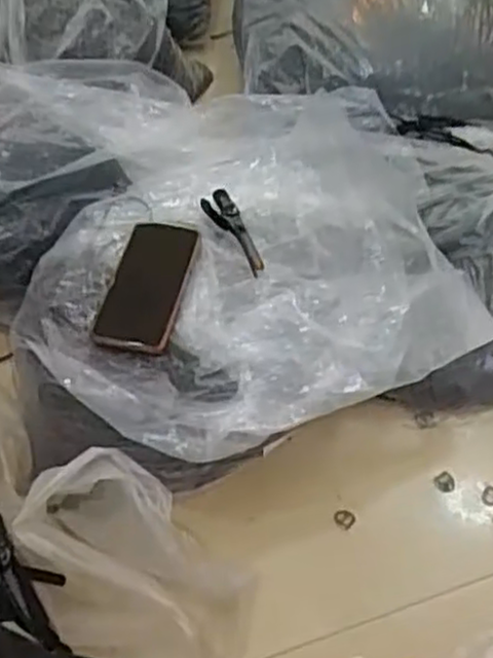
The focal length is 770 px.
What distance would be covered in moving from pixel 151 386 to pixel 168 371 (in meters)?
0.024

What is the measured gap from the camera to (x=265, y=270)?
81.1 centimetres

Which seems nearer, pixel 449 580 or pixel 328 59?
pixel 449 580

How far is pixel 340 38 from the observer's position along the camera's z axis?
3.710 feet

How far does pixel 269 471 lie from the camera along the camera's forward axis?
0.862 meters

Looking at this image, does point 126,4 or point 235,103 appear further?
point 126,4

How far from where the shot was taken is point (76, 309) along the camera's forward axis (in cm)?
77.8

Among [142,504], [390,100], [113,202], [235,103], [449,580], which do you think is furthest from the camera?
[390,100]

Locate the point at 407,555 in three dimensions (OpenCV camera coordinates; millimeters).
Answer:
(166, 234, 803)

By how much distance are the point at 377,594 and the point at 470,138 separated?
2.130 feet

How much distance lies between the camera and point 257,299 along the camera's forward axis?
0.770 m

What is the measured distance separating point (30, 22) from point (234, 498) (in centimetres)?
78.8

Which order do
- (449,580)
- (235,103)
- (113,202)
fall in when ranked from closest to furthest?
(449,580) → (113,202) → (235,103)

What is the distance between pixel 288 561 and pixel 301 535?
0.034 meters

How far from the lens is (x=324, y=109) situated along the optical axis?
3.346ft

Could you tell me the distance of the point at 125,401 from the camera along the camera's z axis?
0.738m

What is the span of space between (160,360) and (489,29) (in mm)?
870

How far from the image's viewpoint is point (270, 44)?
1.153 m

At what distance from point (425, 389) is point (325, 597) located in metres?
0.274

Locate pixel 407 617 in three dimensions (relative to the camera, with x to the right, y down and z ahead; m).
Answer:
(0.157, 0.283, 0.763)

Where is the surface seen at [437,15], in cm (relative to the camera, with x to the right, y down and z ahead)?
(30.9, -50.9, 125.5)

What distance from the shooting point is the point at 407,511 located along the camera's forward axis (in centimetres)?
83.9

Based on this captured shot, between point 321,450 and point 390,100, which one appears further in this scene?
point 390,100
